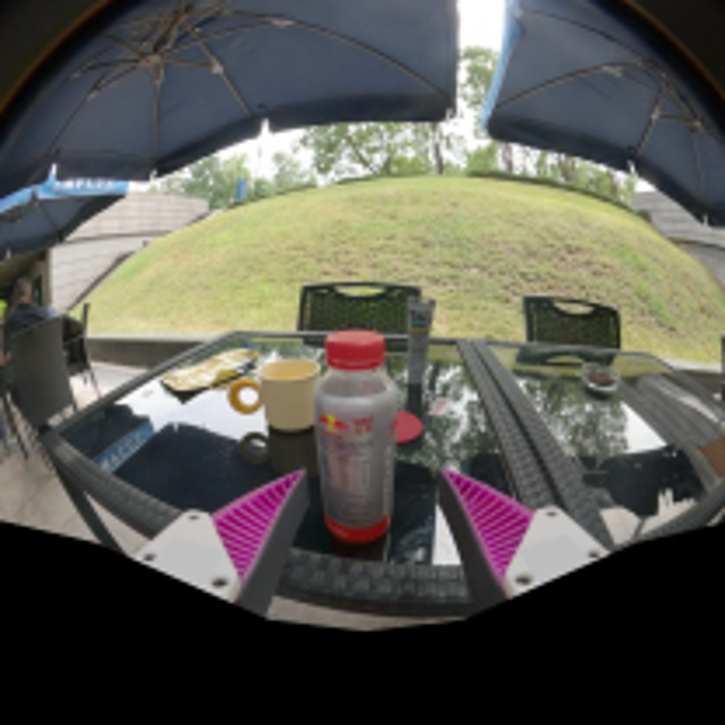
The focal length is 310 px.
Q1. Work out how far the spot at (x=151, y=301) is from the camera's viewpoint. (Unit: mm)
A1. 3900mm.

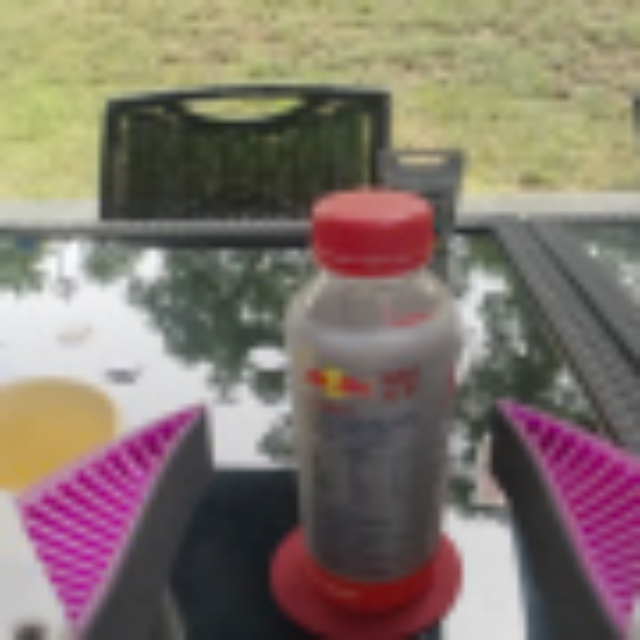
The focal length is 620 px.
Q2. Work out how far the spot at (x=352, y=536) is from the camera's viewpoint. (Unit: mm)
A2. 235mm.

